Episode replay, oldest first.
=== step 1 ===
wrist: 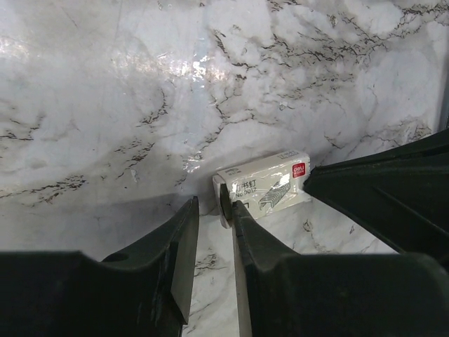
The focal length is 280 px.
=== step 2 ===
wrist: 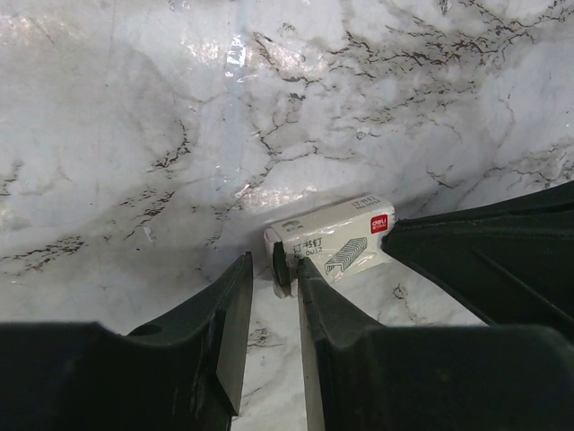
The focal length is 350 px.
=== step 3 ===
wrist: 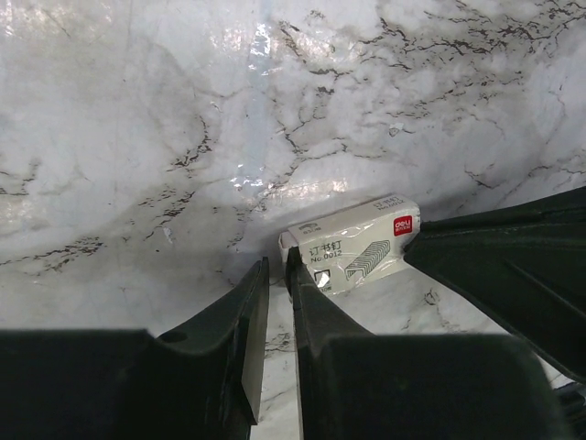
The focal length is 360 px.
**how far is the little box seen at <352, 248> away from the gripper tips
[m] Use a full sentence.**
The gap from the gripper tips to the little box seen at <352, 248> is around 0.031 m.

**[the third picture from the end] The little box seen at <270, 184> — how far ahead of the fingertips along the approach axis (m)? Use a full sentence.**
The forward distance from the fingertips along the tool axis to the little box seen at <270, 184> is 0.018 m.

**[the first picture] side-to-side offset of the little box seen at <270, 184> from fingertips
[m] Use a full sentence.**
The TCP must translate sideways to align with the little box seen at <270, 184>, by 0.033 m right.

